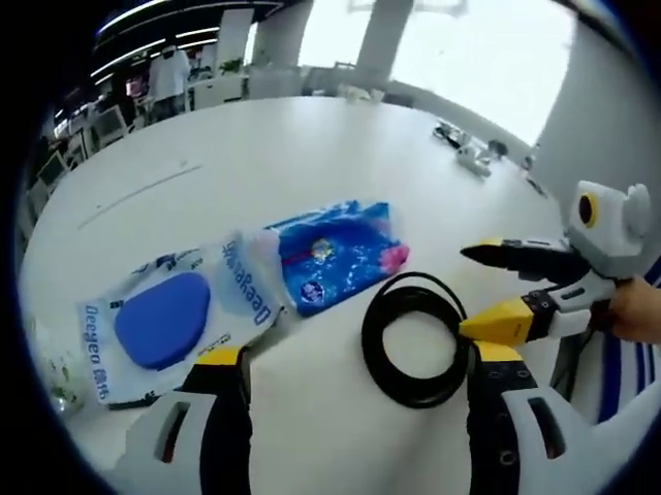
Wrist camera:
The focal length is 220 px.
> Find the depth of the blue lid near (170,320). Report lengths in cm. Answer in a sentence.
The estimated depth of the blue lid near (170,320) from the camera is 12.3 cm.
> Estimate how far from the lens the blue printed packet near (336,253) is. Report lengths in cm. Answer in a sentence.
The camera sees the blue printed packet near (336,253) at a depth of 20.7 cm.
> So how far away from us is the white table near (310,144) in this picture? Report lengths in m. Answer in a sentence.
The white table near (310,144) appears at a camera distance of 0.395 m.
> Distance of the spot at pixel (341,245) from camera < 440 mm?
Yes.
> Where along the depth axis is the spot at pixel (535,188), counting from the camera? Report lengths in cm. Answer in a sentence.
The spot at pixel (535,188) lies at roughly 80.7 cm from the camera.
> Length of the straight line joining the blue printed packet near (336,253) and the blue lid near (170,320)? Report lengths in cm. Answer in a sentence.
Measured point to point, the blue printed packet near (336,253) and the blue lid near (170,320) are 16.2 cm apart.
